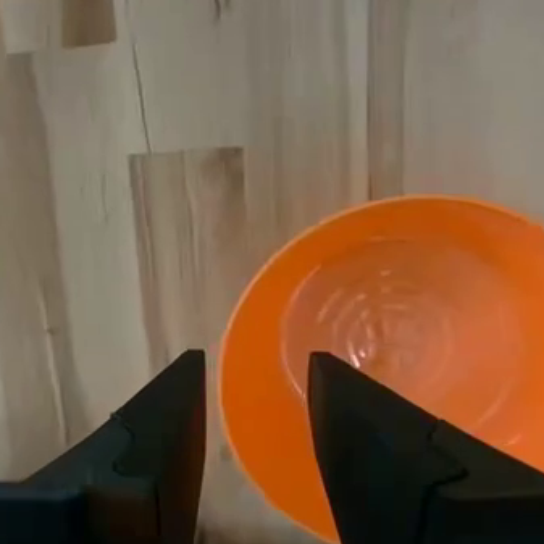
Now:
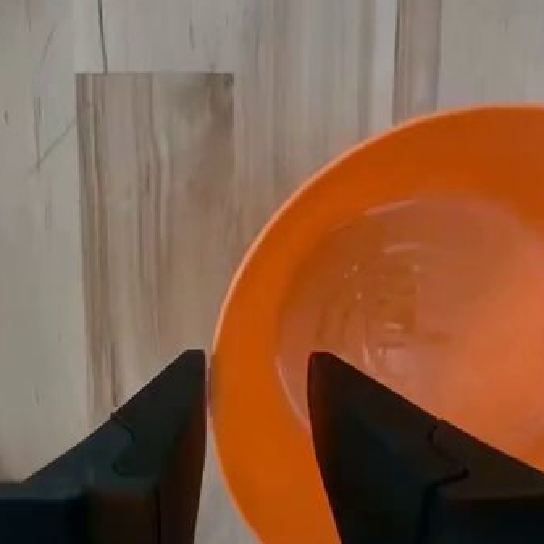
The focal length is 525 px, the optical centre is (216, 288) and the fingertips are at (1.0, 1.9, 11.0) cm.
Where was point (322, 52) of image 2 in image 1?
[309, 128]
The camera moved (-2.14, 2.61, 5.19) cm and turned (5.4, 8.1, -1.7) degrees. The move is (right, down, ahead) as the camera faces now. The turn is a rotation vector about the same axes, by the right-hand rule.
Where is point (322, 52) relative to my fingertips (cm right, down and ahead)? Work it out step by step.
Same point in image 1: (309, 128)
Lens distortion: small
Without the rotation = (309, 128) rotated by (-5.4, -8.1, 1.7) degrees = (236, 184)
Parallax in y = 184 − 52 = 132 px
Pixels from centre = 184 − 288 = -104 px
Depth = (focal length × move down − pixels from centre × move ahead) / parallax = (525 × 2.61 − (-104) × 5.19) / 132 = (1370.25 − (-539.76)) / 132 = 1910.01 / 132 = 14.5 cm
Right of the camera = (x − centre x) × depth / focal length = (322 − 216) × 14.5 / 525 = 2.9 cm
Down from the camera = (y − centre y) × depth / focal length = (52 − 288) × 14.5 / 525 = -6.5 cm
Offset = (right, down, depth) − fingertips = (2.9, -6.5, 14.5) − (1.0, 1.9, 11.0) = (1.9, -8.4, 3.5) cm
Is that point where the fingertips would close? no
